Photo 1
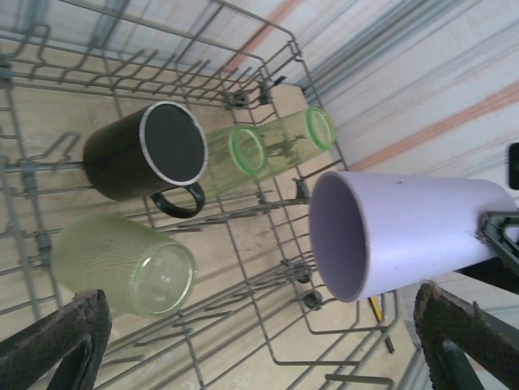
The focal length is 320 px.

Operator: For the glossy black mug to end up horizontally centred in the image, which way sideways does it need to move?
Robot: right
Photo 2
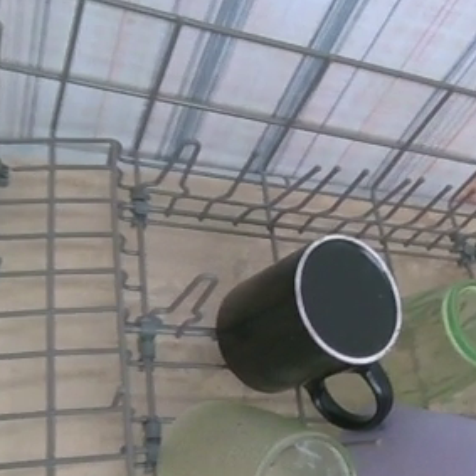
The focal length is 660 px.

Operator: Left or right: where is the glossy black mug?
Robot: right
